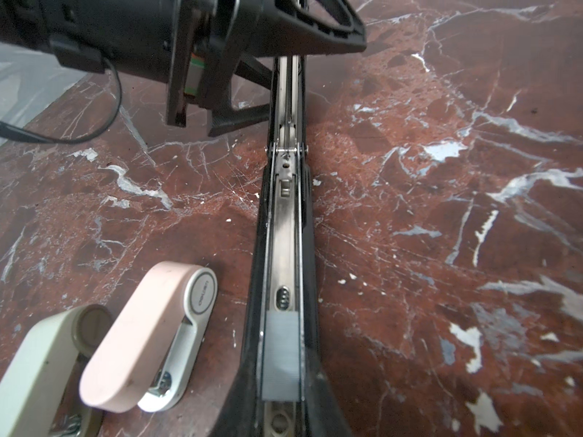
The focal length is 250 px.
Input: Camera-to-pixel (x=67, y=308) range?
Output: 163 millimeters
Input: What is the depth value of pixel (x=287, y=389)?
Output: 74 millimeters
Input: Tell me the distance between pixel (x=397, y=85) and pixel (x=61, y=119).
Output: 434 millimeters
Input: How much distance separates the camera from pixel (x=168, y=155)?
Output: 224 millimeters
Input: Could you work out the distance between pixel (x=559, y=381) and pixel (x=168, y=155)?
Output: 271 millimeters
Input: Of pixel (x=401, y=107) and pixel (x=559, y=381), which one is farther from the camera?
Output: Pixel (x=401, y=107)
